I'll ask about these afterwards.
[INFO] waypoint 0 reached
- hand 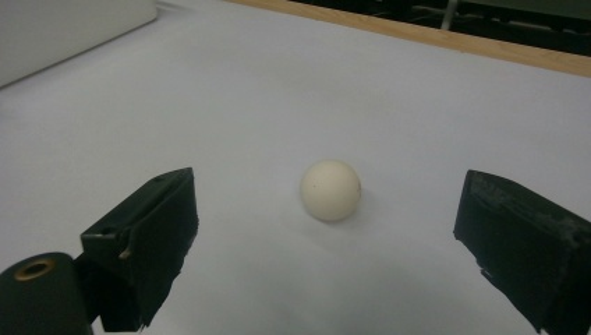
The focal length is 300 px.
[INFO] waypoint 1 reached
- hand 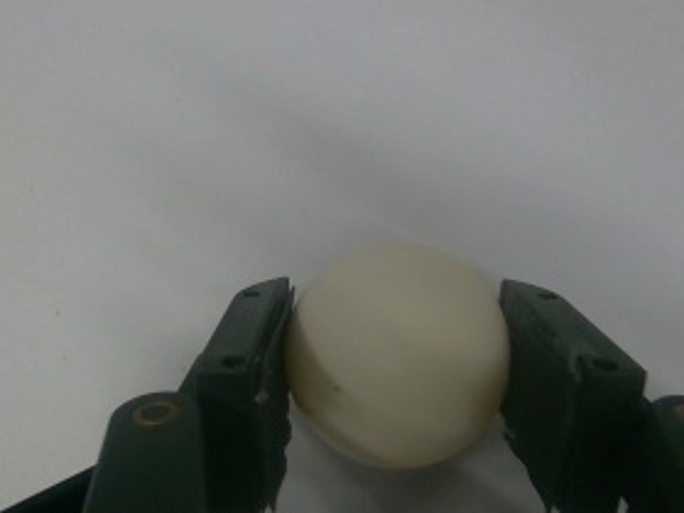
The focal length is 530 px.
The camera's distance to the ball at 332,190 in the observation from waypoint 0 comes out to 19 centimeters.
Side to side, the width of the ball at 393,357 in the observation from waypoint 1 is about 4 centimeters.
